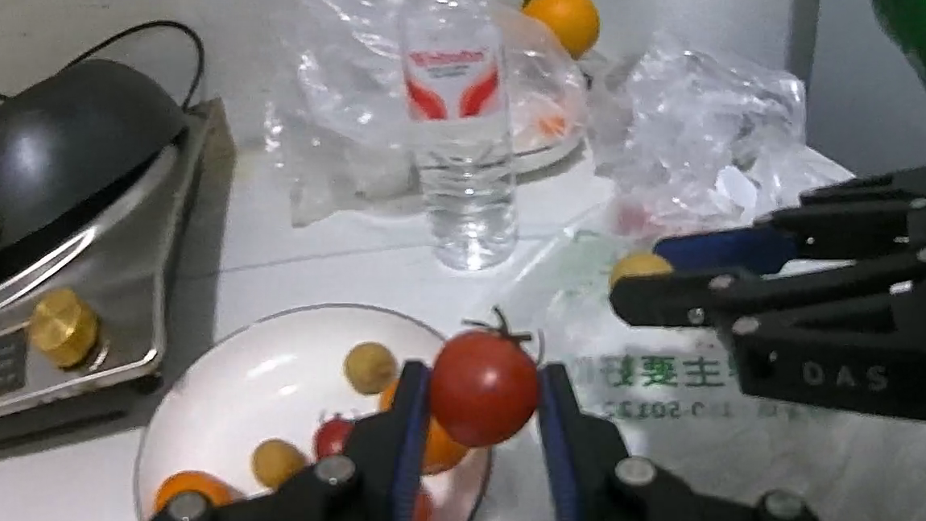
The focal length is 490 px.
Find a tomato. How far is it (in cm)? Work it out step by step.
Pixel: (484, 390)
Endpoints: (484, 330), (484, 447)
Span in pixels = 447 - 330 = 117 px
Real span: about 2.8 cm
Distance = focal length * real span / span in pixels = 490 * 2.8 / 117 = 11.7 cm
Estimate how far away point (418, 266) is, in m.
0.349
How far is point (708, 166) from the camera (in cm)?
30.8
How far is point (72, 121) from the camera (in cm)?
28.5
